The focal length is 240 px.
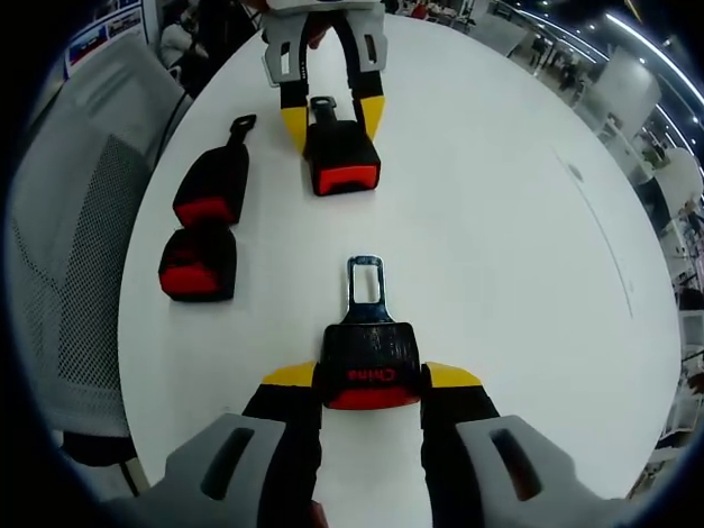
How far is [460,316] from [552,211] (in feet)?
0.711

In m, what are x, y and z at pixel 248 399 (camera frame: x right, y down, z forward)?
(-0.064, 0.082, 0.118)

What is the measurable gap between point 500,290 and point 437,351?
0.077 metres

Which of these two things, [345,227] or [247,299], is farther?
[345,227]

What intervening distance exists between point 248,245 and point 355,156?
0.102 m

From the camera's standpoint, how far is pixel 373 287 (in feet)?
0.507

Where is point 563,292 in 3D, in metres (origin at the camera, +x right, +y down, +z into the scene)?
(0.216, 0.029, 0.172)

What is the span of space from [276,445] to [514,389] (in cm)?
17.1

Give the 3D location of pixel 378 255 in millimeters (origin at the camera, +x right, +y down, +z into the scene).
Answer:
(19, -6, 168)

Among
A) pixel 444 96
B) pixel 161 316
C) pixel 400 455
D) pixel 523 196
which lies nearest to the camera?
pixel 400 455

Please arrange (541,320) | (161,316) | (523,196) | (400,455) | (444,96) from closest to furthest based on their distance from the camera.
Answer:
(400,455)
(161,316)
(541,320)
(523,196)
(444,96)

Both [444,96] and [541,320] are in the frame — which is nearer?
[541,320]

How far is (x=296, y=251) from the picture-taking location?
16.4 cm

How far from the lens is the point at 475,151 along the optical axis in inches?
9.48

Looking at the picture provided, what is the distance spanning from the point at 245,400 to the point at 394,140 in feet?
0.863

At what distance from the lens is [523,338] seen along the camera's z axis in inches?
5.86

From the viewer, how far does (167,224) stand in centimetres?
16.4

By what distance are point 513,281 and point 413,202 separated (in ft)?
0.366

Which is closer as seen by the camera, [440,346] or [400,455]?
[400,455]

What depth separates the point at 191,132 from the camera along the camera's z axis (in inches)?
8.75

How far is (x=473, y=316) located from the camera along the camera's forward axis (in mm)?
154

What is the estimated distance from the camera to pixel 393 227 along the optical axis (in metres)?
0.181

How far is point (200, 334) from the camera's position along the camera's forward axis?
0.431ft
